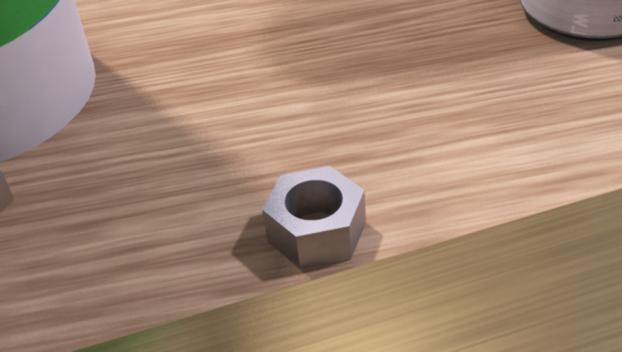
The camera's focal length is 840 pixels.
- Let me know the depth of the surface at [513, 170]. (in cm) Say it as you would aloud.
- Twenty-six centimetres
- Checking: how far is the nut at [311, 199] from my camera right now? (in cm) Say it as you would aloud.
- Twenty-five centimetres
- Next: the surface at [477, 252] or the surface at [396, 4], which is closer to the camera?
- The surface at [477, 252]
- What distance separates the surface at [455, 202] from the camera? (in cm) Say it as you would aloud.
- Twenty-five centimetres
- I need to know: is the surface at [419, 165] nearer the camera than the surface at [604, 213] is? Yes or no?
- No
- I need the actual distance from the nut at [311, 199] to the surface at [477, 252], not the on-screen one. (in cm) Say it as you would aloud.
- Five centimetres
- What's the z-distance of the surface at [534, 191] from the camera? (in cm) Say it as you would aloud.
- Twenty-five centimetres
